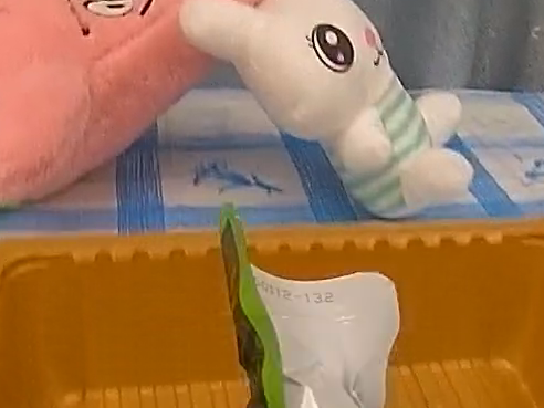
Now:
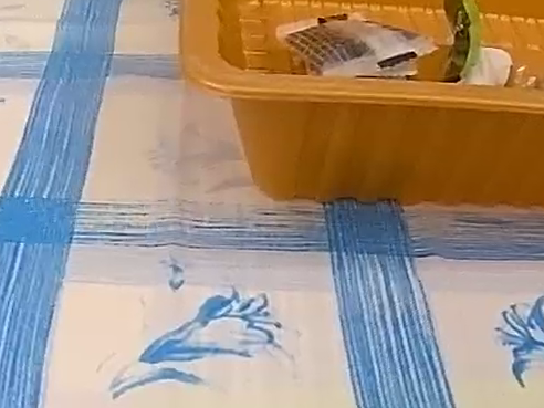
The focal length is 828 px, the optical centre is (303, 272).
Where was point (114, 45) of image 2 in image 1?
out of view
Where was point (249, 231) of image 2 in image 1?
out of view
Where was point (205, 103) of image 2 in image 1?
out of view
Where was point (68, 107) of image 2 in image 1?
out of view
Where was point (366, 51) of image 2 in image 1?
out of view
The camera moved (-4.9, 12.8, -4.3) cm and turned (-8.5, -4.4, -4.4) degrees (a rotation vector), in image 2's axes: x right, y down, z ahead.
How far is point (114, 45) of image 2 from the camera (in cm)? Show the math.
Same point in image 1: out of view, so can't triangulate
Depth by eye ≈ 36.0 cm
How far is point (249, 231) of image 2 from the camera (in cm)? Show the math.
Same point in image 1: out of view, so can't triangulate
Depth by eye ≈ 27.6 cm
